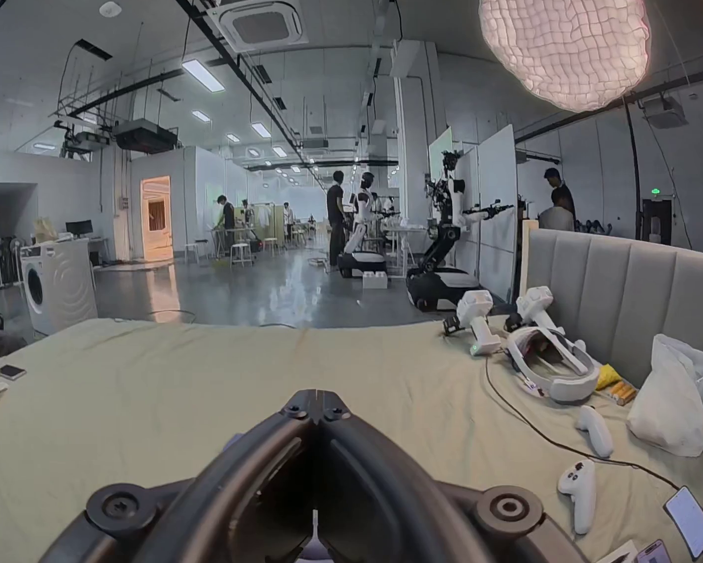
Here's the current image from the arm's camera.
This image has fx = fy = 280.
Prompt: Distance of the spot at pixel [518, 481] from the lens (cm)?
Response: 33

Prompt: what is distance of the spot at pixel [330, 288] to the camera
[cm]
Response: 366

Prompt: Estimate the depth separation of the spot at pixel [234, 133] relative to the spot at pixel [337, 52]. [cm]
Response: 165

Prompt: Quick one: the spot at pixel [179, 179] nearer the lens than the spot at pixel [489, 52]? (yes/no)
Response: No.

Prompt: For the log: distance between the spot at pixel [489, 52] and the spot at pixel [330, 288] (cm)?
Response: 643

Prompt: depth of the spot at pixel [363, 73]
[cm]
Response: 566

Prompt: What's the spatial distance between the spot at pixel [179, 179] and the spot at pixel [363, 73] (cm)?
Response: 537

